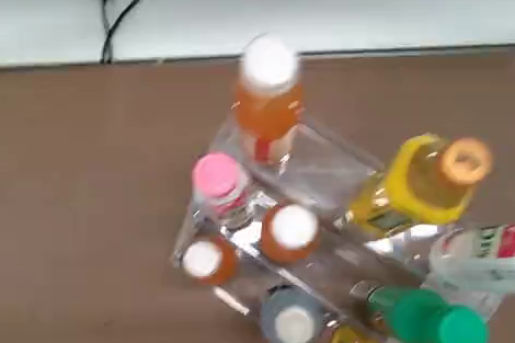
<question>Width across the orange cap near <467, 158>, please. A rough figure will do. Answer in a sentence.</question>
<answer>I'd estimate 3 centimetres.</answer>
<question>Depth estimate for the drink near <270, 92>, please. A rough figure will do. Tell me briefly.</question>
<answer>About 30 centimetres from the camera.</answer>
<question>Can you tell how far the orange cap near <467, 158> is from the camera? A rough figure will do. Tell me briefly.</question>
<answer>27 centimetres.</answer>
